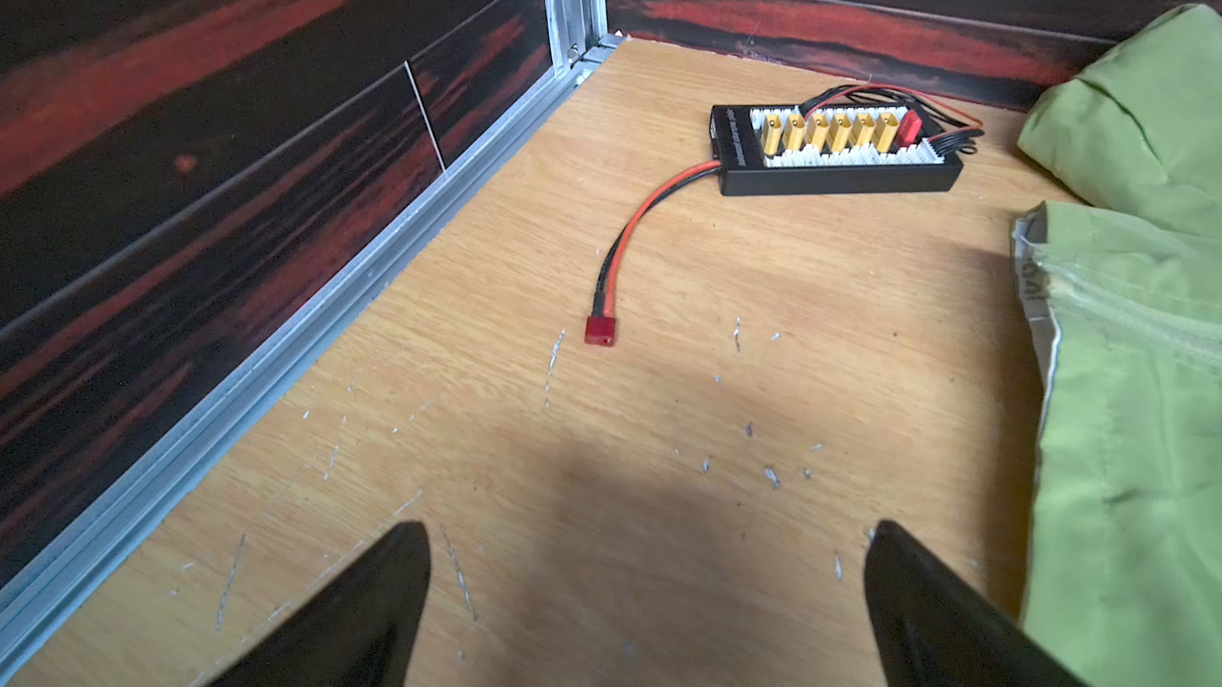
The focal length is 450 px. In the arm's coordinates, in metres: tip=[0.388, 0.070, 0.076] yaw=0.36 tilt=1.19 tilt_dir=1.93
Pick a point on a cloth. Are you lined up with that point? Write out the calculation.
Cloth: at (1142, 275)
Going straight down, the gripper lands at: (638, 616)
Offset right in the image ≈ 0.205 m
Offset up in the image ≈ 0.100 m
Image right, in the arm's axes = (cos(yaw), sin(yaw)) = (cos(0.36), sin(0.36)) = (0.936, 0.352)
Image up, in the arm's axes = (-sin(yaw), cos(yaw)) = (-0.352, 0.936)
Move = offset right × image right + offset up × image up = 0.205 × (0.936, 0.352) + 0.100 × (-0.352, 0.936) = (0.157, 0.166) m
New position = tip + move = (0.388, 0.070) + (0.157, 0.166) = (0.545, 0.236) m
Distance to move = √(0.157² + 0.166²) = 0.228 m
Lined up (within 0.02 m)? 0.228 ≥ 0.02, so no
